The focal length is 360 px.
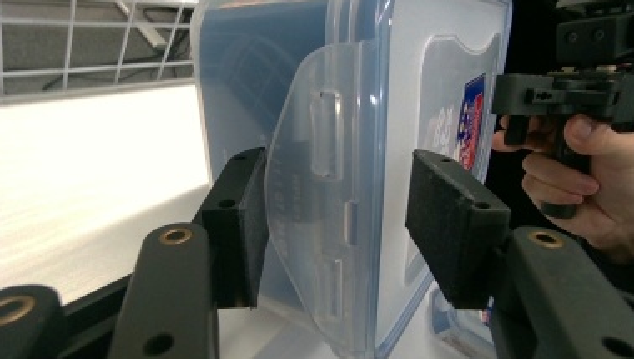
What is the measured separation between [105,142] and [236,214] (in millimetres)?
400

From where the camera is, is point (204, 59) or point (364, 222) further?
point (204, 59)

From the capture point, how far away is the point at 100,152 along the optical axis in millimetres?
396

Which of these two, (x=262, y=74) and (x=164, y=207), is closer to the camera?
(x=262, y=74)

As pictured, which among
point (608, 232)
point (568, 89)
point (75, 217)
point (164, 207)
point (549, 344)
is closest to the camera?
point (549, 344)

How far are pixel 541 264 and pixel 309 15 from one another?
85 millimetres

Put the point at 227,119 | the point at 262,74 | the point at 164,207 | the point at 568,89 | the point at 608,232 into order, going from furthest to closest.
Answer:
the point at 164,207, the point at 608,232, the point at 568,89, the point at 227,119, the point at 262,74

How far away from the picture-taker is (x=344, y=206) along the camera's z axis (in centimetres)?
11.5

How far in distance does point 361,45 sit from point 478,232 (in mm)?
56

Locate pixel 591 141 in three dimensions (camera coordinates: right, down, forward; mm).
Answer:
(175, -25, 231)

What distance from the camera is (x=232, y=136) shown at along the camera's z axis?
151 millimetres

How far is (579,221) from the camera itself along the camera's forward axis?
0.909ft

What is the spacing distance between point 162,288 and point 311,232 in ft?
0.236

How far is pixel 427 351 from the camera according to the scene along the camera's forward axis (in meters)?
0.458

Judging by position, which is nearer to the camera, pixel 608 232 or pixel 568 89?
pixel 568 89

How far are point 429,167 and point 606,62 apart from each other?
247mm

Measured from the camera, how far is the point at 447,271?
0.088 meters

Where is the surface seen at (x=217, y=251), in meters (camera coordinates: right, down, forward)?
(-0.022, 0.016, 0.080)

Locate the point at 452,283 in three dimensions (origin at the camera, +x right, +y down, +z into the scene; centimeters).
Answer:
(3.2, 2.5, 8.5)

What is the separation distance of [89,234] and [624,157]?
1.399 ft

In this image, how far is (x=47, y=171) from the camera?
13.86 inches

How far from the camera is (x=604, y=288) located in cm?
6.1

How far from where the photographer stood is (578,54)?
271mm
